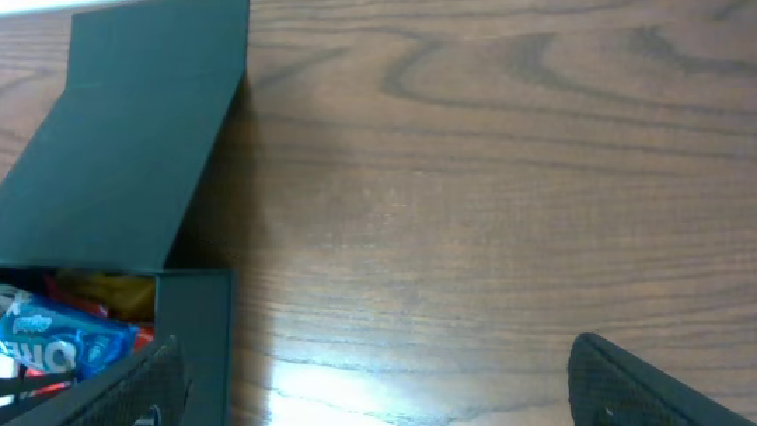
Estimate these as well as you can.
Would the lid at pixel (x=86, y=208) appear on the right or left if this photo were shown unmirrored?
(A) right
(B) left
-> B
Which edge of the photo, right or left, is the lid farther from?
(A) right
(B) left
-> A
